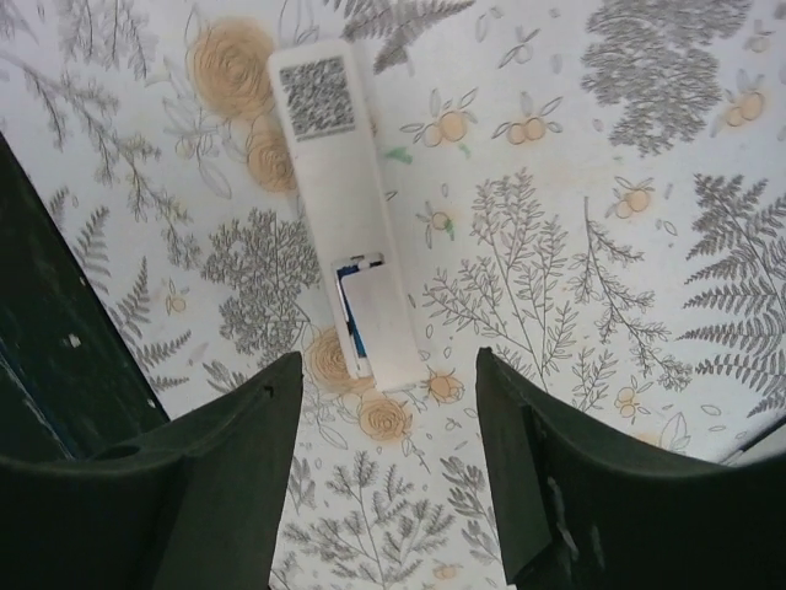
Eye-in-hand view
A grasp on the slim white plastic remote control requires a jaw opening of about 4 cm.
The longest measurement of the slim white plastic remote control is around 15 cm.
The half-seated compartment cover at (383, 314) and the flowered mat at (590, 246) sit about 11 cm from each other.
